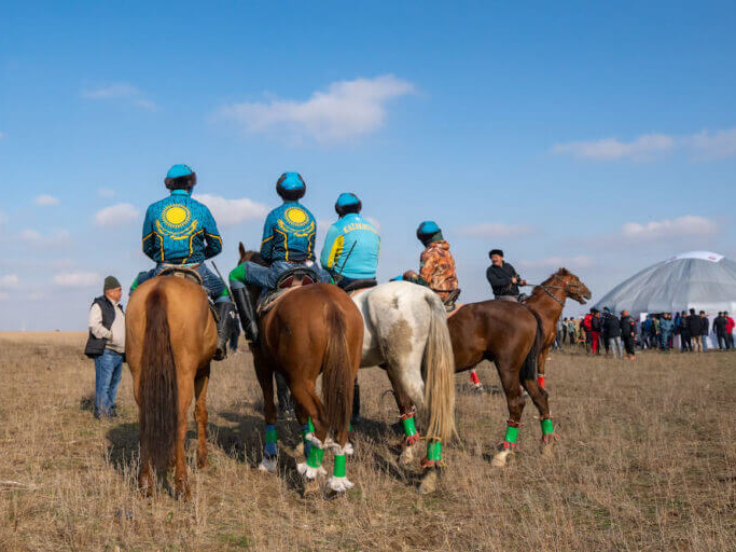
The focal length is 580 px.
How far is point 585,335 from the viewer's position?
3470cm

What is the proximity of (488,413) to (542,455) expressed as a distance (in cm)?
297

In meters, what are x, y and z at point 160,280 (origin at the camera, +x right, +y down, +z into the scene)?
(-1.99, 0.05, 5.59)

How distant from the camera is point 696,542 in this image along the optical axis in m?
4.05

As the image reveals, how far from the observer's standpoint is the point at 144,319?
211 inches

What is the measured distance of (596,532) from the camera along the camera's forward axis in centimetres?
462

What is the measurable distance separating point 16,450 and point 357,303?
445 centimetres

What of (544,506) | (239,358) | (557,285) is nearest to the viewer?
(544,506)

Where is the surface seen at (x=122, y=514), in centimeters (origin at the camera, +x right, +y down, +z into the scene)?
(-198, 192, 469)

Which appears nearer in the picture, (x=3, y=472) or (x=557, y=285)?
(x=3, y=472)

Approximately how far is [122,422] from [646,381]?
13.3 m

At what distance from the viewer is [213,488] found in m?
5.88

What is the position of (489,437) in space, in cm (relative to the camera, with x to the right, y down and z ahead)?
(177, 235, 854)

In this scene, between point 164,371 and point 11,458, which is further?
point 11,458

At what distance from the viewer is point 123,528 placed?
4.50 metres

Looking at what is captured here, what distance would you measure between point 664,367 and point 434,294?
690 inches

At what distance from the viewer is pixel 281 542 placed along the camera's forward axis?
4272 mm

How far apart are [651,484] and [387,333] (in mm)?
3105

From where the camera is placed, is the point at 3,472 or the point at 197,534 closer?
the point at 197,534

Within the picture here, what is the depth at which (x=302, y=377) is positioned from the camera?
5.54 metres

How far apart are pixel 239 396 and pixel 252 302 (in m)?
6.04

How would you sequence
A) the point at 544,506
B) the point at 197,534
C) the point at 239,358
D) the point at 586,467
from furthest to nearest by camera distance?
the point at 239,358, the point at 586,467, the point at 544,506, the point at 197,534

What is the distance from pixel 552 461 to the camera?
273 inches
